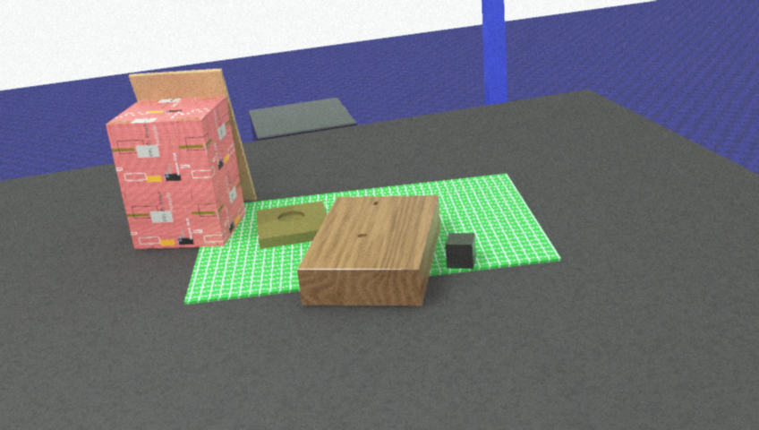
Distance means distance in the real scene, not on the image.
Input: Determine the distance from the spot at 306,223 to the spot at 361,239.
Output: 13.7 cm.
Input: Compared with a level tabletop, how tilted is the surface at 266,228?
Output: 0 degrees.
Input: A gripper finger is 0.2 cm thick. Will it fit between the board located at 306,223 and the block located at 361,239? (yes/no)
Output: Yes.
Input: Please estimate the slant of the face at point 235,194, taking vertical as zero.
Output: 0 degrees.
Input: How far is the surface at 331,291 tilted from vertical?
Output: 0 degrees.
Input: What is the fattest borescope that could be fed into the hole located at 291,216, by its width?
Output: 3.3 cm.
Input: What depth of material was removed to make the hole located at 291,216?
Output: 0.5 cm.
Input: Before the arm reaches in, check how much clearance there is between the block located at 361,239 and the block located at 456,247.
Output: 1.7 cm.
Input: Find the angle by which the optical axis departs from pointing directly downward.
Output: 67 degrees.
